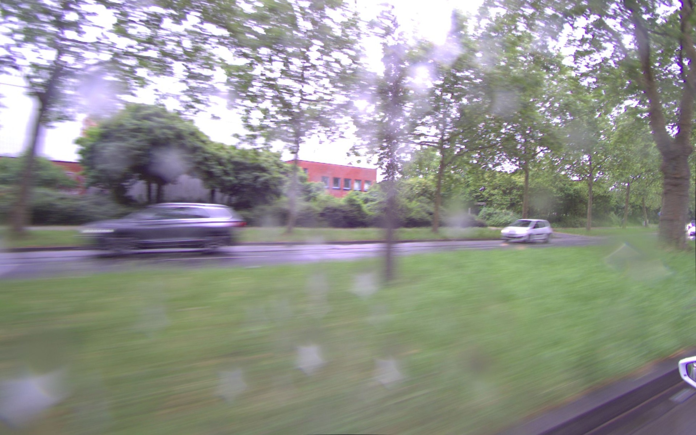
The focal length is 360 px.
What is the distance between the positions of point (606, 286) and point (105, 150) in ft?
78.8

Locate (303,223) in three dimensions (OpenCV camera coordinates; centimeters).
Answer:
(-336, 22, 2570)

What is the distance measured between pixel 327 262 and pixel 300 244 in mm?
9482

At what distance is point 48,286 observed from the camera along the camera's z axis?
5836 mm

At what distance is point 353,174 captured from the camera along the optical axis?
4174cm

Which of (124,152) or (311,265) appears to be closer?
(311,265)

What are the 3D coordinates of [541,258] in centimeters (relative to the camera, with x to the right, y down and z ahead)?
(445, 86, 831)

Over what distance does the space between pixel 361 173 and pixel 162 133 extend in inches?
971

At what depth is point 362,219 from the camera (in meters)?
28.3

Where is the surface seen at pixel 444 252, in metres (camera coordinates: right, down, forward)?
(2.27, 0.77, 8.65)

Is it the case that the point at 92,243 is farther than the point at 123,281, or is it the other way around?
the point at 92,243

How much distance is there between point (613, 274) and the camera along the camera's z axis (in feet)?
21.3

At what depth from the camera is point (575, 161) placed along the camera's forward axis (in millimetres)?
36785

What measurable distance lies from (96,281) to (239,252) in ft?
19.6

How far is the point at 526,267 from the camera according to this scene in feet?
22.7

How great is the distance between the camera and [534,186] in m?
42.7

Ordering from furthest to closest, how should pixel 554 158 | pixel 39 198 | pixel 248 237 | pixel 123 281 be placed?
pixel 554 158, pixel 39 198, pixel 248 237, pixel 123 281

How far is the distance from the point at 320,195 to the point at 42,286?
22.9 m

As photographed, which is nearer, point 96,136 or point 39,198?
point 39,198

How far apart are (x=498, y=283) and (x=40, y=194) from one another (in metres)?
23.9

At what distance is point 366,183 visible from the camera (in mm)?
38447

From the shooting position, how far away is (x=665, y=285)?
5888mm

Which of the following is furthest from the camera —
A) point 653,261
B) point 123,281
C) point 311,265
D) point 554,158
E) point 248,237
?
point 554,158
